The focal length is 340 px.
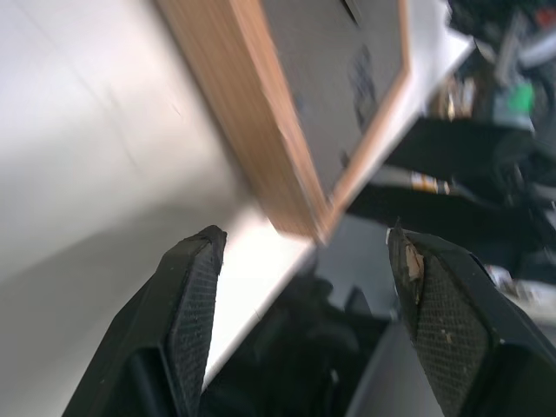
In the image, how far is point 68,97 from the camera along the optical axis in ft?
0.261

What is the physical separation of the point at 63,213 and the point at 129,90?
36mm

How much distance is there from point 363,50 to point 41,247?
132 mm

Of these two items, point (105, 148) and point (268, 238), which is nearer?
point (105, 148)

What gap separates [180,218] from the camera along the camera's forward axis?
10.8cm

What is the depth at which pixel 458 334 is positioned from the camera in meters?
0.066

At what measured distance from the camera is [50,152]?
0.255 feet

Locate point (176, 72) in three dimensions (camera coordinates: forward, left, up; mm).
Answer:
(101, 30, 41)

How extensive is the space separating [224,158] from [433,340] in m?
0.084

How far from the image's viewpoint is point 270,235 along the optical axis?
0.148 m

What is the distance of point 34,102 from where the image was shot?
0.074m

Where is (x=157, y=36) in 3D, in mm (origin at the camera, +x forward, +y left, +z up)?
(95, 34, 49)

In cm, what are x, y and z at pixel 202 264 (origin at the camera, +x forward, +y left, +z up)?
(8.4, 1.8, -1.3)

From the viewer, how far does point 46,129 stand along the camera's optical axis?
3.02 inches

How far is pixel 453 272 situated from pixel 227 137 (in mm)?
82

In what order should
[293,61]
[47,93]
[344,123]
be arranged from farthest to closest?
[344,123], [293,61], [47,93]

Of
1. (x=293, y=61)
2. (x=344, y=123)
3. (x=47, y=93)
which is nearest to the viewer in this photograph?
(x=47, y=93)

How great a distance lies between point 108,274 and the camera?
0.090 m

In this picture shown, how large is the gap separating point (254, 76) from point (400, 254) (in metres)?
0.060

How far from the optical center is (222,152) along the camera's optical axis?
119mm

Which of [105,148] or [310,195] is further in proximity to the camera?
[310,195]

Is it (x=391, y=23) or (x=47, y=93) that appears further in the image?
(x=391, y=23)

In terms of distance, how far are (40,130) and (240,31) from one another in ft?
0.169
